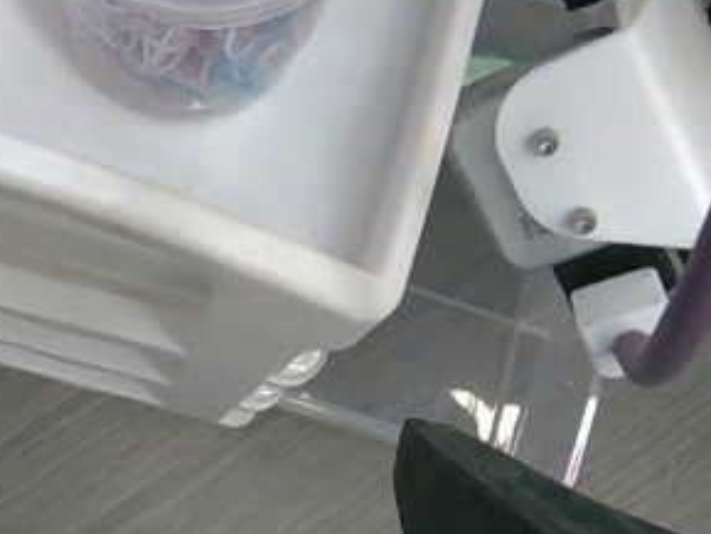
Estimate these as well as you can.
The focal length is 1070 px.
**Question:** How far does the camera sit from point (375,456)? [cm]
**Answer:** 43.7 cm

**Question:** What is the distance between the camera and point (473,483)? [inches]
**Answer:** 4.9 in

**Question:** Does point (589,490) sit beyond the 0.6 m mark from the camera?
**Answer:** no

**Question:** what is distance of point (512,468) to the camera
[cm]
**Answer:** 12.5 cm

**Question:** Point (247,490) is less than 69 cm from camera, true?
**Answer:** yes

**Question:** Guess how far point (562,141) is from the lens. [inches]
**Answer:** 9.4 in

